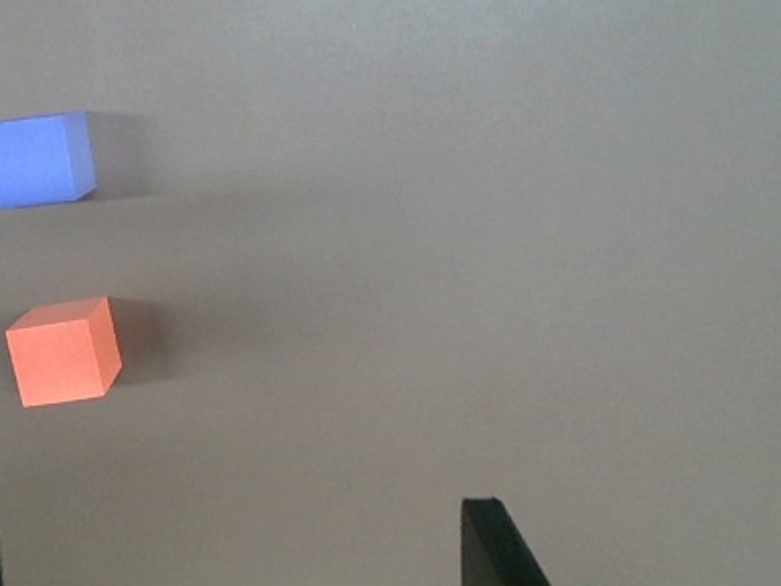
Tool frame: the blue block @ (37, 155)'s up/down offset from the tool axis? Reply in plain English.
To bring the jaws onto the blue block @ (37, 155) vertically in the wrist view, the gripper should travel 6.6 centimeters up.
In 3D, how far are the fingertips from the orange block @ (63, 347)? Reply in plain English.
Distance from the fingertips to the orange block @ (63, 347): 43.0 centimeters.
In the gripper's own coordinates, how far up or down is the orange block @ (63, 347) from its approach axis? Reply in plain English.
The up/down move of the end effector in its own frame that lines it up with the orange block @ (63, 347) is 7.3 centimeters down.
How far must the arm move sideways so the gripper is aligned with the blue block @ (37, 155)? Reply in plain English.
Measured left/right from the fingertips, the blue block @ (37, 155) sits 15.3 centimeters to the left.
